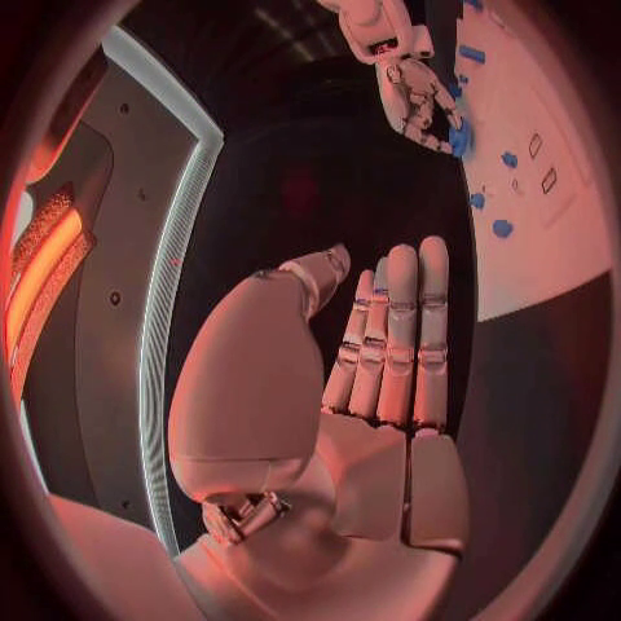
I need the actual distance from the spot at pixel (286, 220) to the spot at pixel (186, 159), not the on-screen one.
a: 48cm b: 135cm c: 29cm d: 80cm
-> b: 135cm
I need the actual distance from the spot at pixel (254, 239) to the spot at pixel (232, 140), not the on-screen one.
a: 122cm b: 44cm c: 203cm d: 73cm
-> a: 122cm
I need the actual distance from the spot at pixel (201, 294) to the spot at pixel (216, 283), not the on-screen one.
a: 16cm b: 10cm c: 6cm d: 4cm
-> a: 16cm
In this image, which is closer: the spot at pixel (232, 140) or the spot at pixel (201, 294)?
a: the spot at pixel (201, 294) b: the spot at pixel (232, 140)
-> a: the spot at pixel (201, 294)
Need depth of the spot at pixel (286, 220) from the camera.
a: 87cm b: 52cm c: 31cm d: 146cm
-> a: 87cm
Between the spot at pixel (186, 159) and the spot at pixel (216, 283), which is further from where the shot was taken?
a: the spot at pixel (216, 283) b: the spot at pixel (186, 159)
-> b: the spot at pixel (186, 159)
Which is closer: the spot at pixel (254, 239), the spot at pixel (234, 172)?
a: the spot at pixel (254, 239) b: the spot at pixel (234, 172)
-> a: the spot at pixel (254, 239)
